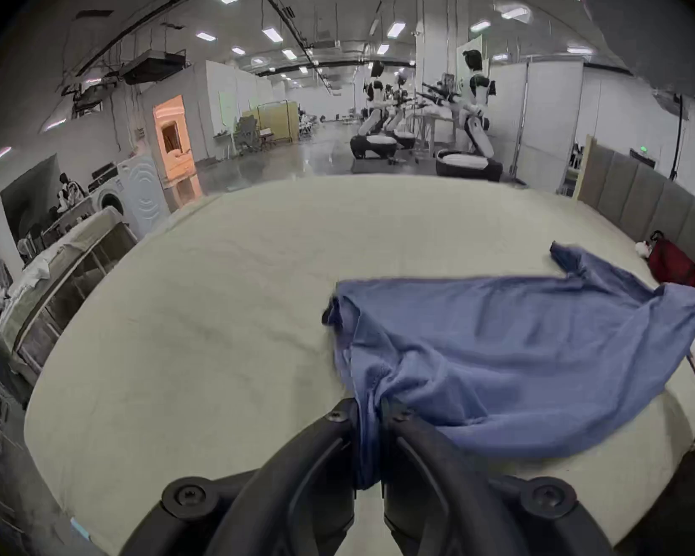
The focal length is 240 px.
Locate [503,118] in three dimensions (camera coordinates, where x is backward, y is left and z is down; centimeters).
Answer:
(-250.4, -220.9, -242.3)

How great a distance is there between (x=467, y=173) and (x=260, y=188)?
81.36 inches

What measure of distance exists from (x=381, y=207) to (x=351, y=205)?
0.083 metres

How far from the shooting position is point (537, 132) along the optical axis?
76.67 inches

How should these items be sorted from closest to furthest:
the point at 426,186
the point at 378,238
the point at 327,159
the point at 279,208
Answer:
the point at 378,238 < the point at 279,208 < the point at 426,186 < the point at 327,159

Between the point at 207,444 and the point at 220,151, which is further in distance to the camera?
the point at 220,151

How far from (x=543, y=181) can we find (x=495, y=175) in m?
0.803

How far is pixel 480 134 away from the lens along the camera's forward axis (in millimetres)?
1944

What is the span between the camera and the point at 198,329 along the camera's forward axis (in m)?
0.321

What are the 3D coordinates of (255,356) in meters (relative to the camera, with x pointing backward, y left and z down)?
(-0.278, 0.117, 0.096)

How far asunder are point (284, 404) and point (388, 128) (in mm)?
5042

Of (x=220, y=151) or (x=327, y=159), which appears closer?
(x=327, y=159)

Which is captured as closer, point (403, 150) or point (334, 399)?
point (334, 399)

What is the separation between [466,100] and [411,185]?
1.797 m

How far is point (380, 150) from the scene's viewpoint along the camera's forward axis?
126.96 inches

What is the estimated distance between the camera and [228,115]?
518.1cm

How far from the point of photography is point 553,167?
6.061ft

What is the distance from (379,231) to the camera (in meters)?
0.516

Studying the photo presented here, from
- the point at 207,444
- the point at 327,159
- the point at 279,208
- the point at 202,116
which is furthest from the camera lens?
the point at 202,116

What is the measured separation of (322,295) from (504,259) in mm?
361

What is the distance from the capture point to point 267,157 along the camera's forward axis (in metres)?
4.742

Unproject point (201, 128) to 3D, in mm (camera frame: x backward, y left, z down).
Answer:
(-4821, 3885, -3993)

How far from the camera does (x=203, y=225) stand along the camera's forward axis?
0.663 meters
